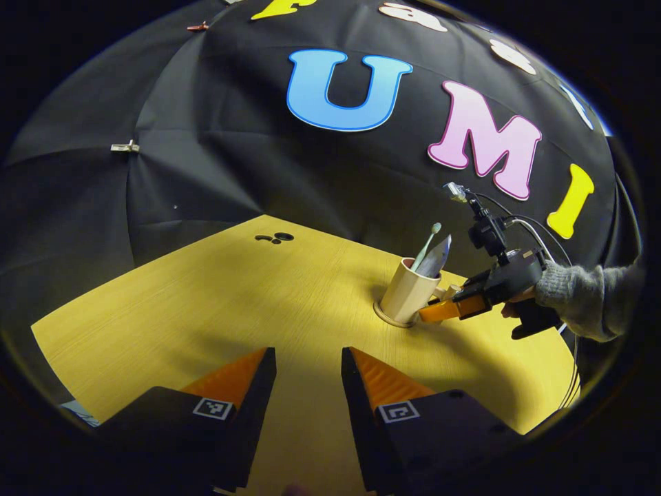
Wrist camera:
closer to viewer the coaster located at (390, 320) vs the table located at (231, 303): The table.
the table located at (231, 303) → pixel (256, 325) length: 2.3 inches.
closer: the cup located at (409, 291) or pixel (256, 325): Pixel (256, 325).
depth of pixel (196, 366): 6.8 inches.
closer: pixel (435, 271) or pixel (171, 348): Pixel (171, 348).
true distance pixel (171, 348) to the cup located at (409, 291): 13.6 inches.
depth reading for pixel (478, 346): 12.6 inches.
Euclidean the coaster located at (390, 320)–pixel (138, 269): 17.9 inches.
